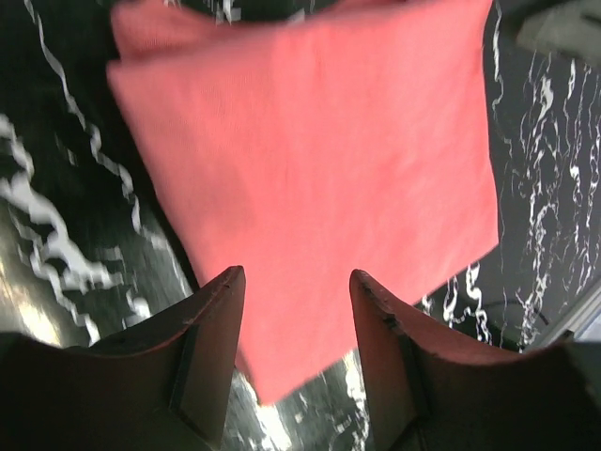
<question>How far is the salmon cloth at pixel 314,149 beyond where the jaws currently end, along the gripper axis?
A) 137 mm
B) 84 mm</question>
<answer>B)</answer>
